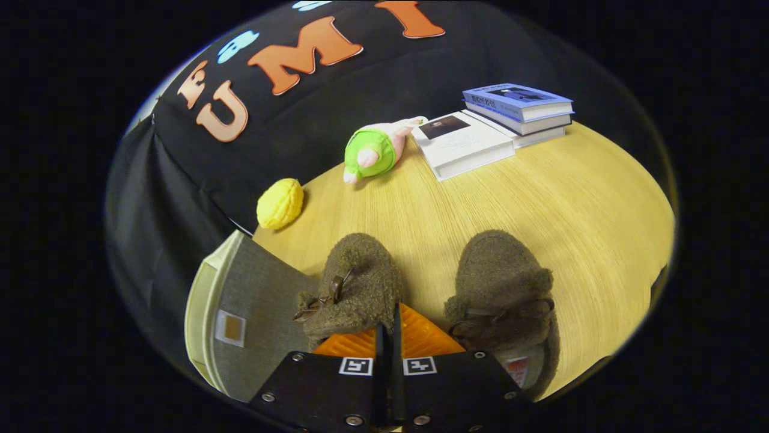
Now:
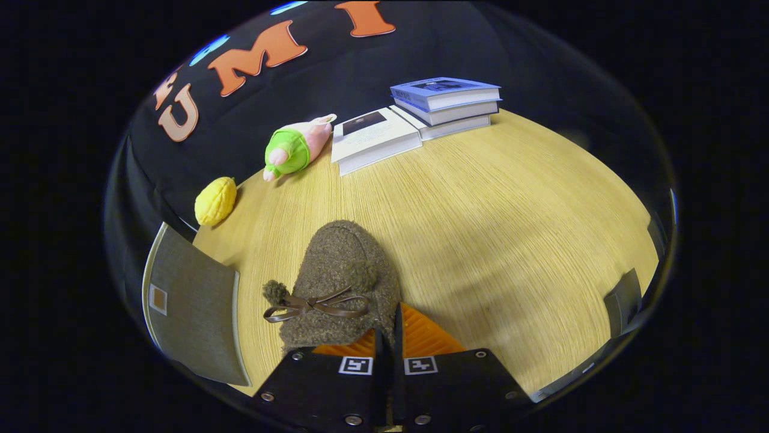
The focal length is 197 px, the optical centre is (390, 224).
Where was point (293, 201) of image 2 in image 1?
[385, 205]
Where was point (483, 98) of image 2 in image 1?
[561, 111]
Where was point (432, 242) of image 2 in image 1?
[554, 250]
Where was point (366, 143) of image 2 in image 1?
[465, 149]
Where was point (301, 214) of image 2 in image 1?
[403, 220]
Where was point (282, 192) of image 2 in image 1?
[367, 196]
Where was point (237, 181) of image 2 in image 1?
[301, 183]
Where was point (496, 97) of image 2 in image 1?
[570, 110]
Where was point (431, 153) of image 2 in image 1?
[526, 162]
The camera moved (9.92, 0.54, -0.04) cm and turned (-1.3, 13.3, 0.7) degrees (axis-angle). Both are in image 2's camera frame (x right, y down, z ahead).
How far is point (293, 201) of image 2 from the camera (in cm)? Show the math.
In image 1: (385, 205)
Lens distortion: too large to triangulate
Depth ≈ 35.0 cm
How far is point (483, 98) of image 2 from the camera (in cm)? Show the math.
In image 1: (561, 111)
Lens distortion: too large to triangulate
Depth ≈ 26.1 cm
